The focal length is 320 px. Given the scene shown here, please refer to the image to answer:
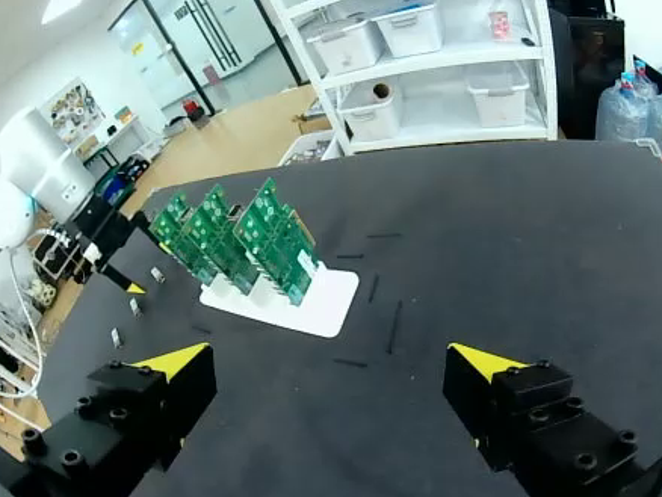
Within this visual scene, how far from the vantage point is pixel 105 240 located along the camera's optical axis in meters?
0.41

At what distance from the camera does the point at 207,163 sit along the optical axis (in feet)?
8.81

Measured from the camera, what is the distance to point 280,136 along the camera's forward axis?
96.03 inches

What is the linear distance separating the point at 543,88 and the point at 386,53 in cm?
79.1

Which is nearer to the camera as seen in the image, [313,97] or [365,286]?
[365,286]

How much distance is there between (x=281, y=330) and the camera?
0.35 meters

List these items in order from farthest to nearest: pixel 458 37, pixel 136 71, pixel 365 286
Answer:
pixel 136 71 → pixel 458 37 → pixel 365 286

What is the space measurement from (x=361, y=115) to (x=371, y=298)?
4.609 feet

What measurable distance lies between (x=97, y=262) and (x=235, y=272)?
302 mm

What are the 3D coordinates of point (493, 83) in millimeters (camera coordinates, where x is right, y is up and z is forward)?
(753, 764, 1201)

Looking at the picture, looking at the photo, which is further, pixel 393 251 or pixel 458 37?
pixel 458 37

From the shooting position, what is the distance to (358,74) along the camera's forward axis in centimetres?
131.6

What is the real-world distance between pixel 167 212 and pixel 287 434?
0.28 m

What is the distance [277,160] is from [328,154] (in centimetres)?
60.8

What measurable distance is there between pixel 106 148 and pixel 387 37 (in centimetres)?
341.5

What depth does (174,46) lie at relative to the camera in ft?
9.99

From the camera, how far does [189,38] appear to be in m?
2.98

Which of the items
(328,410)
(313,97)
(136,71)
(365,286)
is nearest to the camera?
(328,410)

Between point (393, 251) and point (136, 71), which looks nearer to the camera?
point (393, 251)

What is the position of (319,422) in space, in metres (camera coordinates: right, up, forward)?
(-0.011, -0.159, 0.260)

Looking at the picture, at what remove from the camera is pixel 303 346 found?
0.32 metres

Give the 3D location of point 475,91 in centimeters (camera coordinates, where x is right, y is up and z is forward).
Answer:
(64.0, 69.8, 119.1)

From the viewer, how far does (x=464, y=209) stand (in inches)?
13.97
